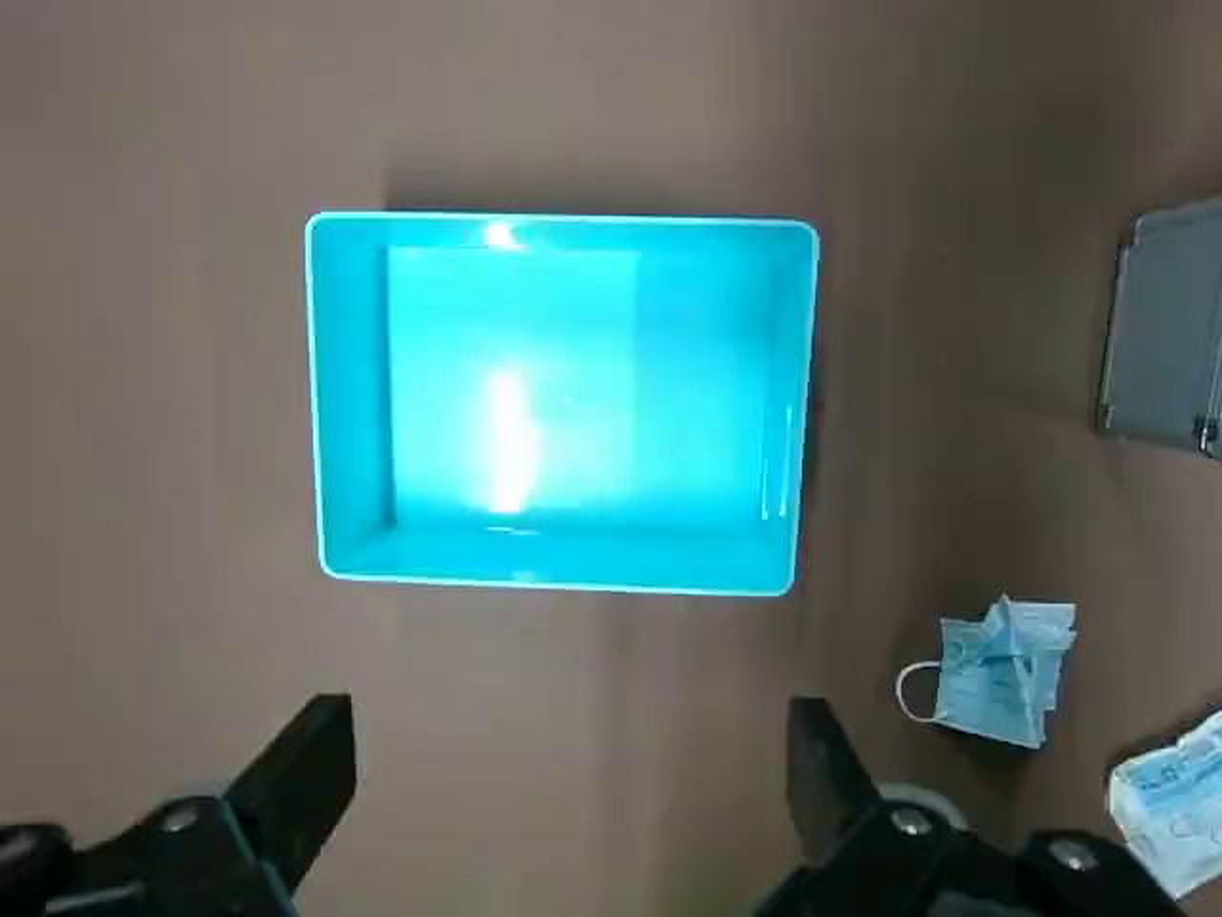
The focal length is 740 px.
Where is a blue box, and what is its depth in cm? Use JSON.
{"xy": [562, 400], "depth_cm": 57.5}
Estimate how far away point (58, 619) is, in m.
0.63
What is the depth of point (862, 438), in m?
0.57
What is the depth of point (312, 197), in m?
0.56
